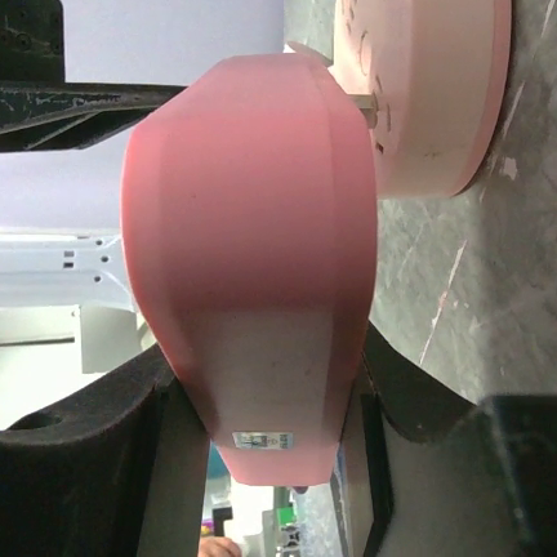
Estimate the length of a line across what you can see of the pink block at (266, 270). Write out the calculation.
Actual size ≈ 3.3 cm
Opposite edges: (128, 270), (374, 270)
Apparent size = 374 - 128 = 246 px
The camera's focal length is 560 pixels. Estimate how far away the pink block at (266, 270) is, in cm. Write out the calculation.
Distance from the camera = focal length * actual size / apparent size = 560 * 3.3 / 246 = 7.5 cm
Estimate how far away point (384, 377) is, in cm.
9.3
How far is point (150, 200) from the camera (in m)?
0.072
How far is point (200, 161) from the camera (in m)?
0.072
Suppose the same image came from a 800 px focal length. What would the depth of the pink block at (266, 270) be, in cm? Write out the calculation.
Distance from the camera = focal length * actual size / apparent size = 800 * 3.3 / 246 = 10.7 cm
